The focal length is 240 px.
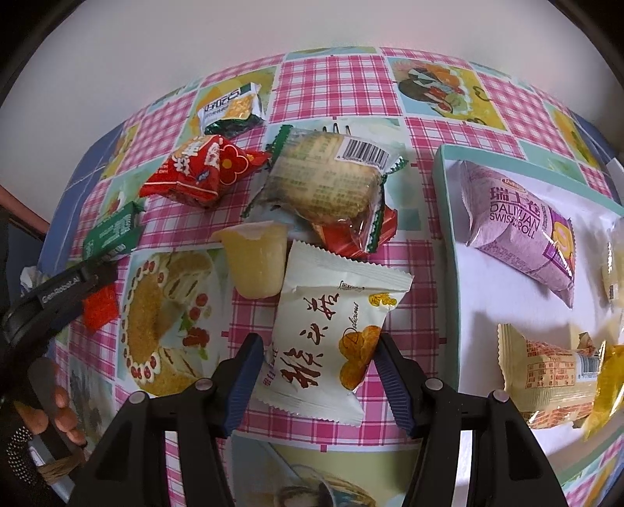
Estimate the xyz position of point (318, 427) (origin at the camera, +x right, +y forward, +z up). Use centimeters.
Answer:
(0.1, 11.3, -8.4)

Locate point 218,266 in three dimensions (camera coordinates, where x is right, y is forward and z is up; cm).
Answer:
(-6.5, 15.2, 0.5)

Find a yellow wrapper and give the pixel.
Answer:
(608, 382)

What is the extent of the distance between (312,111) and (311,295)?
0.173m

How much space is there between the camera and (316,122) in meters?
0.177

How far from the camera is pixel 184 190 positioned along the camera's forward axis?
0.129 meters

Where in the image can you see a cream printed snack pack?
[554,374]

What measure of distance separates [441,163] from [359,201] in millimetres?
63

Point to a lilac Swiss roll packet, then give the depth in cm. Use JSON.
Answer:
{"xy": [519, 234], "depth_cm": 9.2}

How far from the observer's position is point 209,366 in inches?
5.21

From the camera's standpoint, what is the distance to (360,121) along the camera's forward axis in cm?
17.1

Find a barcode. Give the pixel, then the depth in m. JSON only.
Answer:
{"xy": [364, 152], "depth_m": 0.106}

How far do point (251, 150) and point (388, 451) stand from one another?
0.782ft

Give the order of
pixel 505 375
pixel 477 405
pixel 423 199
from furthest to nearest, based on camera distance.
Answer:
pixel 423 199, pixel 505 375, pixel 477 405

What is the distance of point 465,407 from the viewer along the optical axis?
62 millimetres

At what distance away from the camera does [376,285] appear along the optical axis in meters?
0.111

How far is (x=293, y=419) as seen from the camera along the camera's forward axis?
0.117 metres

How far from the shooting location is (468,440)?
0.093m

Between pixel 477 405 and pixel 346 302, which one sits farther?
pixel 346 302

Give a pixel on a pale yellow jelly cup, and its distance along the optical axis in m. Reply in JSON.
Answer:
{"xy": [254, 259], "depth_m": 0.115}

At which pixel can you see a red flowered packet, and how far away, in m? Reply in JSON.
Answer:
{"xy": [203, 171], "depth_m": 0.125}

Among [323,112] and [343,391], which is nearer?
[343,391]

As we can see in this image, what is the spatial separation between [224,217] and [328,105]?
0.456 feet
